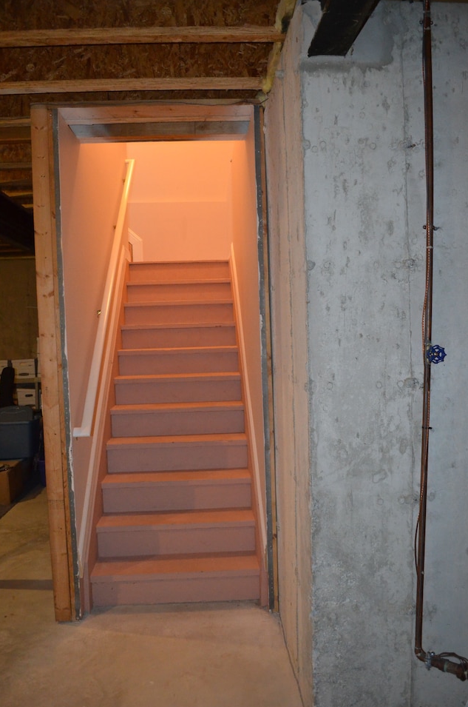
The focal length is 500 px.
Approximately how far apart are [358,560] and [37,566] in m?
2.37

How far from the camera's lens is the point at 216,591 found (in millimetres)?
2737

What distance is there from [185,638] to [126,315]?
268 centimetres

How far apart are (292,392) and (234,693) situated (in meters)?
1.26

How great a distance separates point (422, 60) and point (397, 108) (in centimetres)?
18

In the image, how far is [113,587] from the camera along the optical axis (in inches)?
107

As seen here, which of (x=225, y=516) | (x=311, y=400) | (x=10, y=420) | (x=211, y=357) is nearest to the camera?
(x=311, y=400)

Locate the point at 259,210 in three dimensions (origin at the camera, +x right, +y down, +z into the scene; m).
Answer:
(0.13, -0.74, 2.62)

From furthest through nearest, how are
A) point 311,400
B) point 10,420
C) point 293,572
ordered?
point 10,420, point 293,572, point 311,400

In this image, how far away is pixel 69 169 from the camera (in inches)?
108

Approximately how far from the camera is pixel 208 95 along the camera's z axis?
8.19ft

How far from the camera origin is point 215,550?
2.93 metres

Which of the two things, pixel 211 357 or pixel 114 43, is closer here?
pixel 114 43

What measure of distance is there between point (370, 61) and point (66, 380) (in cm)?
196

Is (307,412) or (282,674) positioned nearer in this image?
(307,412)

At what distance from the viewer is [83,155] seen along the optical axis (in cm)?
308

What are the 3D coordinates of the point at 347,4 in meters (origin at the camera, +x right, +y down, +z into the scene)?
(0.34, -1.03, 1.48)

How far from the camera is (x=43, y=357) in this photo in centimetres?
253

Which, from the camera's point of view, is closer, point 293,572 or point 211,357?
point 293,572

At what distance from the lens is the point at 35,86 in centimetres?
227

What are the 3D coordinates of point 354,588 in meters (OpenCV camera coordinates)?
(0.43, 0.83, 1.78)

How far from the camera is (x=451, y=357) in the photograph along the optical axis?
5.84 ft

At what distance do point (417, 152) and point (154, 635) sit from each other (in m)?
2.40
